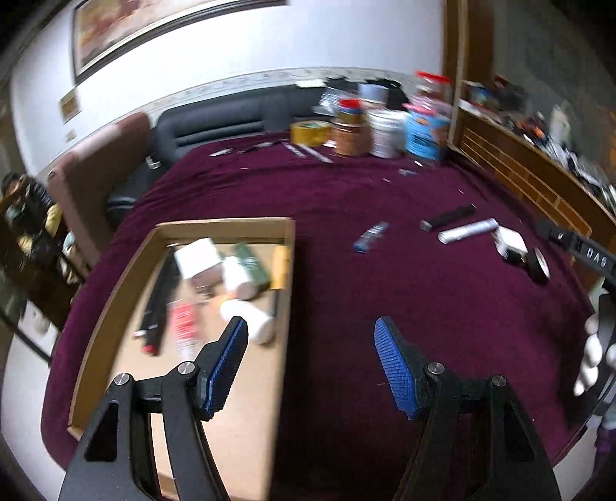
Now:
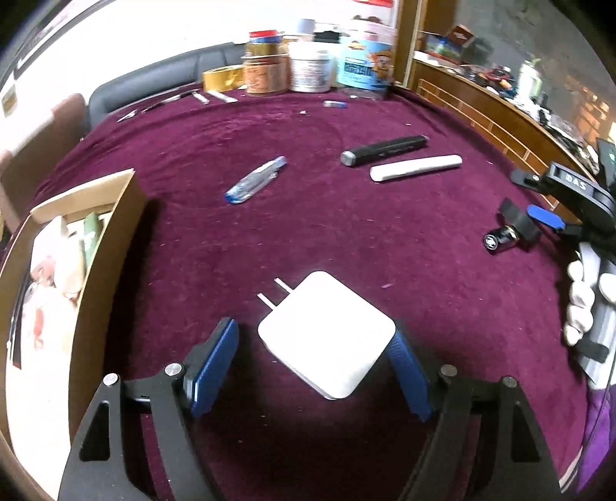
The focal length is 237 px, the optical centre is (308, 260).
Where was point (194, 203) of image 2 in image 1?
[333, 248]
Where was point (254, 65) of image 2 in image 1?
[342, 131]
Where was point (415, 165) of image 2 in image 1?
[467, 230]
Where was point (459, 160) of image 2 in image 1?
[496, 224]
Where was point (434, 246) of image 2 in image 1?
[477, 285]
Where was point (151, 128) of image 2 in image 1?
[260, 173]
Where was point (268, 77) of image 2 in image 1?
[354, 143]
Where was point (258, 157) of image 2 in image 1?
[366, 218]
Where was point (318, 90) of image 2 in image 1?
[392, 156]
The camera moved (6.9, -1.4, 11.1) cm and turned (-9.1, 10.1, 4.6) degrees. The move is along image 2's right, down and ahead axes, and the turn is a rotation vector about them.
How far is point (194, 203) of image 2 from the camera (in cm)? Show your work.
In image 1: (333, 248)
Lens distortion: too large to triangulate
Depth: about 17.2 cm
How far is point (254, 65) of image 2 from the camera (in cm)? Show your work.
In image 1: (342, 131)
Lens distortion: too large to triangulate
Depth: about 29.2 cm
